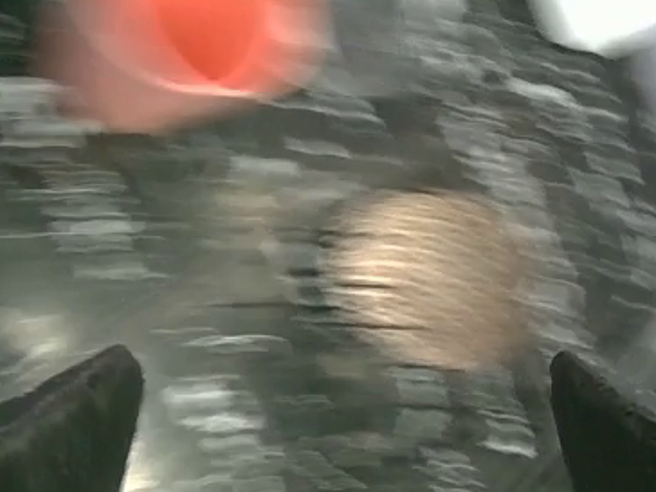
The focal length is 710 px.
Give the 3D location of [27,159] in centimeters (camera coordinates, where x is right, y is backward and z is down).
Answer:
(-15.6, -37.3, -4.5)

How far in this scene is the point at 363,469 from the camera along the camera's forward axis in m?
0.462

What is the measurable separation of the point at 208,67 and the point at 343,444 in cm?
25.4

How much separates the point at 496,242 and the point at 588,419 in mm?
430

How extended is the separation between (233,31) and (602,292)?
0.420 metres

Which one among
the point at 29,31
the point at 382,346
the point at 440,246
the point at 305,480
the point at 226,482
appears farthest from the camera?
the point at 440,246

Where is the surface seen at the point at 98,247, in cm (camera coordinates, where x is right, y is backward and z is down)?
(-12.5, -38.7, 0.1)

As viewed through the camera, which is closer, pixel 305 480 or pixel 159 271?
pixel 159 271

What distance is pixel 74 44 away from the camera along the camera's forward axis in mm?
375

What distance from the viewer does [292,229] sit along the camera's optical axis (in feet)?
1.484

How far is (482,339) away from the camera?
530 mm

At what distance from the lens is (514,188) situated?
563 millimetres

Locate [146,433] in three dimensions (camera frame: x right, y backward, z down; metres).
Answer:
(-0.100, -0.390, 0.104)

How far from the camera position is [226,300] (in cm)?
42.3

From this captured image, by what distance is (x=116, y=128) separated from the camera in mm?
397

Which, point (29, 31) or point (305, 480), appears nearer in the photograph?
point (29, 31)

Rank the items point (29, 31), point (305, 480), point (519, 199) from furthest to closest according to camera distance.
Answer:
point (519, 199)
point (305, 480)
point (29, 31)

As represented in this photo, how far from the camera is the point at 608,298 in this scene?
616 millimetres

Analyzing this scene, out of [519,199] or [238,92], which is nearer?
[238,92]

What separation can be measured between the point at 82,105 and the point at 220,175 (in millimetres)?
87

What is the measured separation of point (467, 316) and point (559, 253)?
0.390ft

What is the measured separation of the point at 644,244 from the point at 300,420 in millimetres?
396

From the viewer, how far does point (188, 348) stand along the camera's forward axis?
40.7 centimetres
